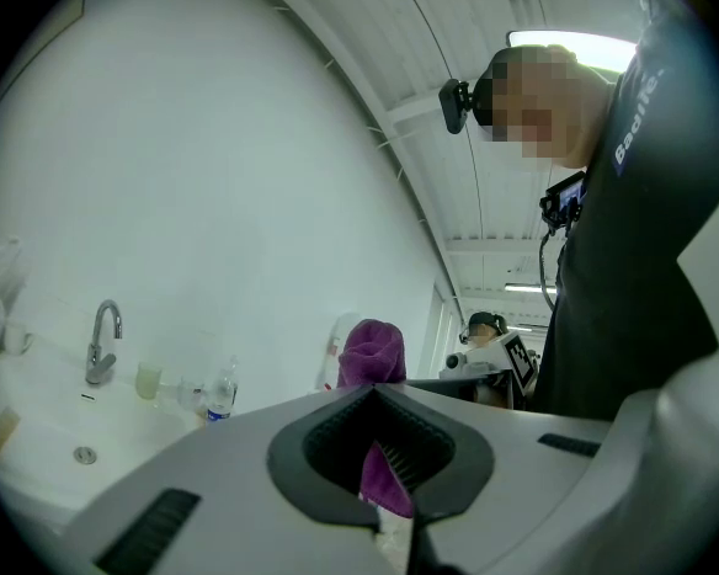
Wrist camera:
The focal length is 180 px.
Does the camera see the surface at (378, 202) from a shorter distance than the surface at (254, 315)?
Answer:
No
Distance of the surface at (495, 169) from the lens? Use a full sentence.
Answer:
The surface at (495, 169) appears at a camera distance of 1.34 metres.
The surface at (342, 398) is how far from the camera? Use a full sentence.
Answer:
Measured from the camera, the surface at (342, 398) is 0.09 metres away.
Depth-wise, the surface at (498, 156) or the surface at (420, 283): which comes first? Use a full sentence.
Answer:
Of the two, the surface at (498, 156) and the surface at (420, 283), the one nearest the camera is the surface at (498, 156).
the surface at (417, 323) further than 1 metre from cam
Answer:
Yes
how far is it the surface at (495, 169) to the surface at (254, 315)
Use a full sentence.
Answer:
distance from the surface at (495, 169) to the surface at (254, 315) is roughly 2.20 metres
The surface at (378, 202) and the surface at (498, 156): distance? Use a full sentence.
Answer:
From the surface at (378, 202) to the surface at (498, 156) it is 1.19 metres.
